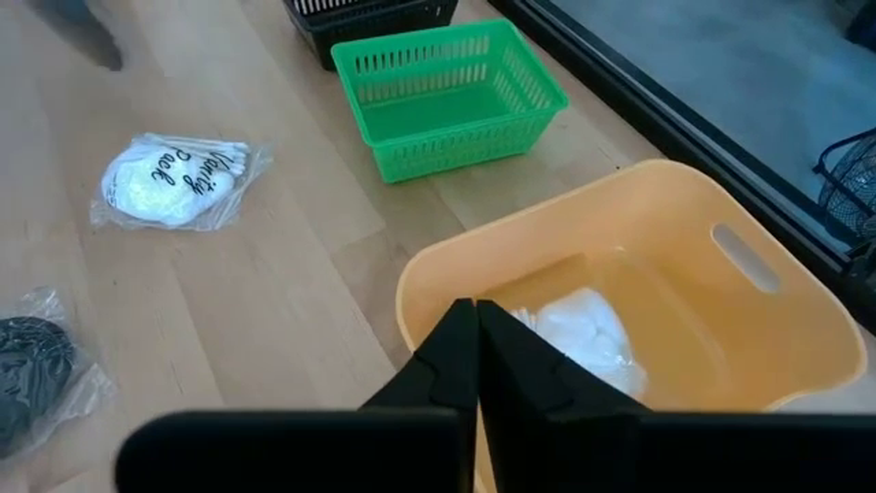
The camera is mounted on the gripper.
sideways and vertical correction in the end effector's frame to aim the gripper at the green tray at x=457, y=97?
0.008 m to the right, 0.040 m up.
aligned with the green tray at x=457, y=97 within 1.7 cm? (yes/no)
No.
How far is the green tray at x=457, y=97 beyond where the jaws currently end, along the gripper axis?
About 0.324 m.
